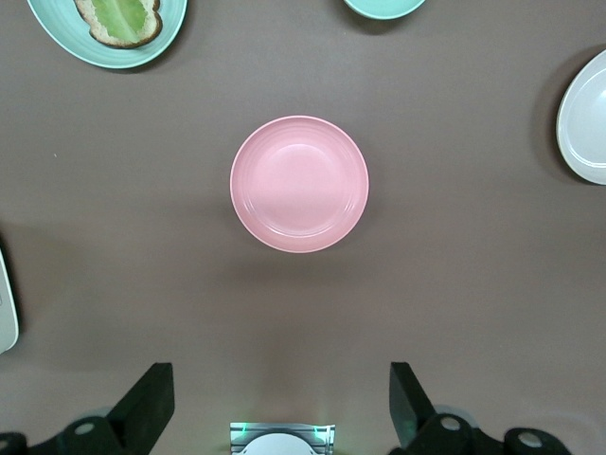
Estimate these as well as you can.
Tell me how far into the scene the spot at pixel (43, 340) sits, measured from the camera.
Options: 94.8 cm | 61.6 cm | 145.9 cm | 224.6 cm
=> 61.6 cm
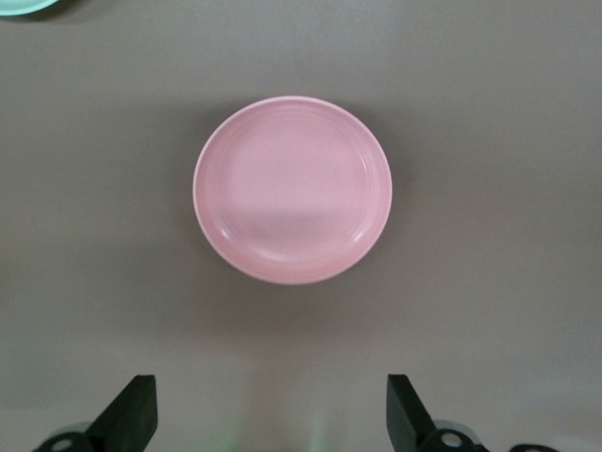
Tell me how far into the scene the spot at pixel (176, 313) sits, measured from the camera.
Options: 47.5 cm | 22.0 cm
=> 47.5 cm
